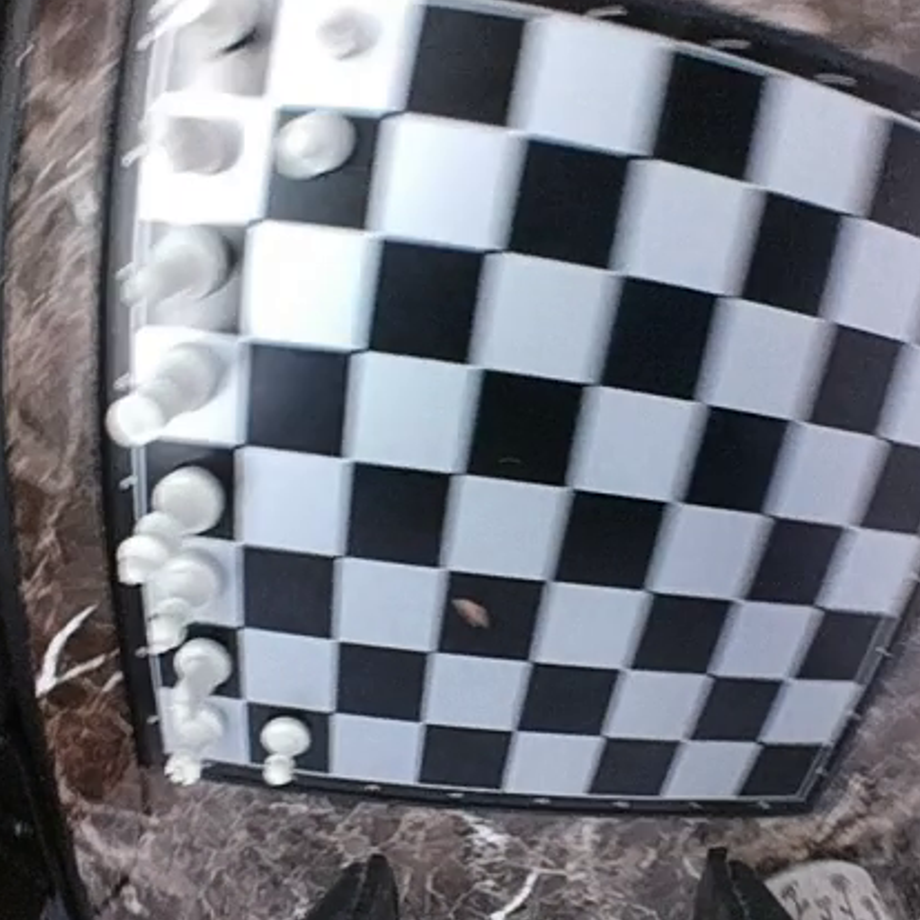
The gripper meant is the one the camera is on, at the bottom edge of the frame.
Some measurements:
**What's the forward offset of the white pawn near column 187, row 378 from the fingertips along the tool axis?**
12.1 centimeters

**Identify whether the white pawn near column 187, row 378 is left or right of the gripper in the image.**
left

